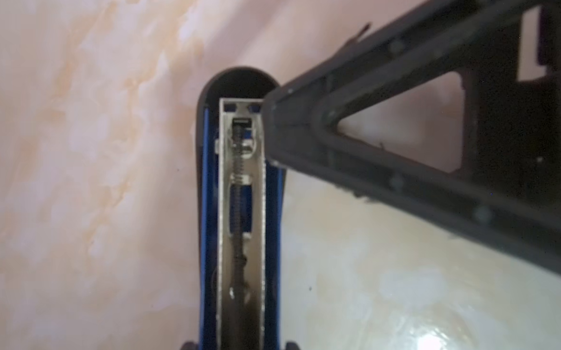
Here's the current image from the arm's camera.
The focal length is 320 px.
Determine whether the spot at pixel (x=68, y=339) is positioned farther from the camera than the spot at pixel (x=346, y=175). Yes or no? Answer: yes
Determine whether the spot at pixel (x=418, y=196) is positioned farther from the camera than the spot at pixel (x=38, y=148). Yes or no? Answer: no
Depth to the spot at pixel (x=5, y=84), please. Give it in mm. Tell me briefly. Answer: About 123 mm from the camera.
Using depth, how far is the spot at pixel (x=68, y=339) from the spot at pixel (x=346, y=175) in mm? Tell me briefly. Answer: About 116 mm.
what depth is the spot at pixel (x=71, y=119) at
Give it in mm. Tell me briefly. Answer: Close to 124 mm.
